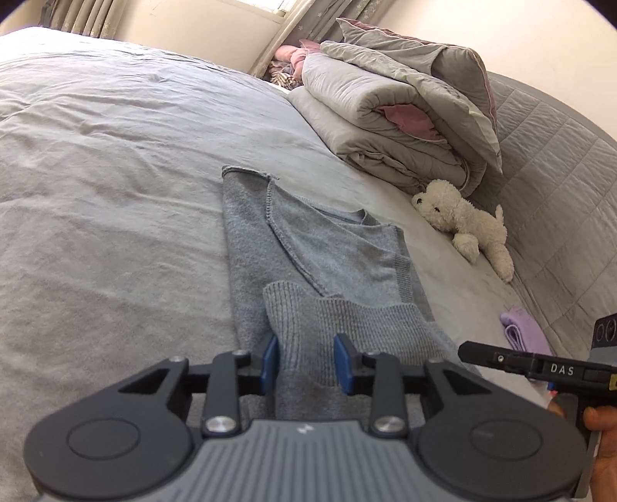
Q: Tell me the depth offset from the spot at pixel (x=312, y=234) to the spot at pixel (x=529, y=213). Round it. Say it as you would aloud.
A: Thirty-seven centimetres.
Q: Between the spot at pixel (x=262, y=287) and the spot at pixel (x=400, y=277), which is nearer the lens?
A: The spot at pixel (x=262, y=287).
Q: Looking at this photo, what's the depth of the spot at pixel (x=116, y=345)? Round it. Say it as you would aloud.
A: Thirteen centimetres.
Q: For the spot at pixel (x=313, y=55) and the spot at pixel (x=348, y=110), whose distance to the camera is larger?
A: The spot at pixel (x=313, y=55).
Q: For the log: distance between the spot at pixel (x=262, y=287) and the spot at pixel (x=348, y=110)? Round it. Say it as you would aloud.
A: Fifty-seven centimetres.
